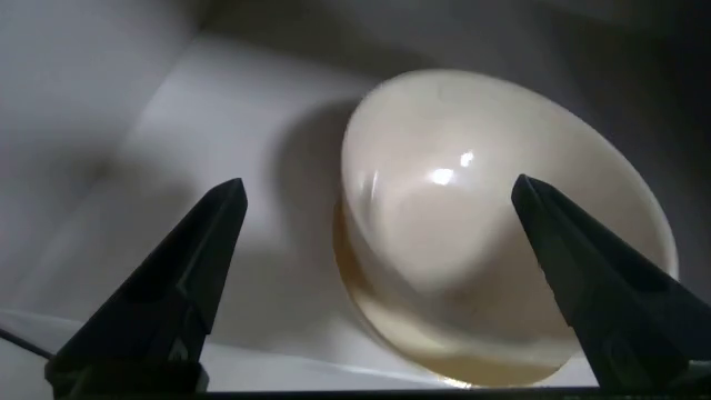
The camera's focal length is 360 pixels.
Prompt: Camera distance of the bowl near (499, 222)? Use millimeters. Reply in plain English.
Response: The estimated depth of the bowl near (499, 222) from the camera is 207 millimetres.

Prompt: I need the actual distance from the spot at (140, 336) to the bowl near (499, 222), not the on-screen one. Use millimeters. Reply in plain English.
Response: The direct distance between the spot at (140, 336) and the bowl near (499, 222) works out to 186 millimetres.

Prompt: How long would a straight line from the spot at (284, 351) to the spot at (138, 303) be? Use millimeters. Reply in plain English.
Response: Between the spot at (284, 351) and the spot at (138, 303), the distance is 115 millimetres.

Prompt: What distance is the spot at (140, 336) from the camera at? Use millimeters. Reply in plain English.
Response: The range from the camera to the spot at (140, 336) is 68 millimetres.

